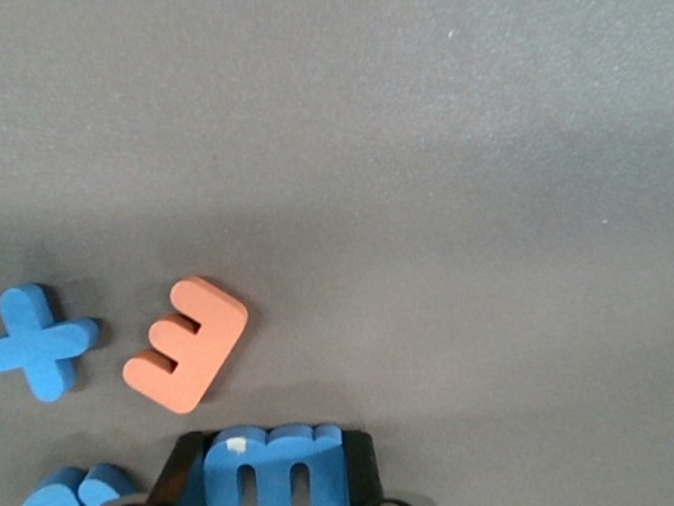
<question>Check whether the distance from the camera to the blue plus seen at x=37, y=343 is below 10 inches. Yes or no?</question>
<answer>yes</answer>
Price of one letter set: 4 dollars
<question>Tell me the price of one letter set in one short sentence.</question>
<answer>One letter set costs 4 dollars.</answer>
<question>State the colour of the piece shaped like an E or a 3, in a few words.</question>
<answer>Orange, slightly salmon</answer>
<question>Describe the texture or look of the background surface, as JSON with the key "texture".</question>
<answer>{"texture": "plain with a fine speckled grain"}</answer>
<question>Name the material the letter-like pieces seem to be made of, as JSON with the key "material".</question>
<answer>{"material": "foam"}</answer>
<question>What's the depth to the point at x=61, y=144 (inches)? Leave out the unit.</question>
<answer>5.6</answer>
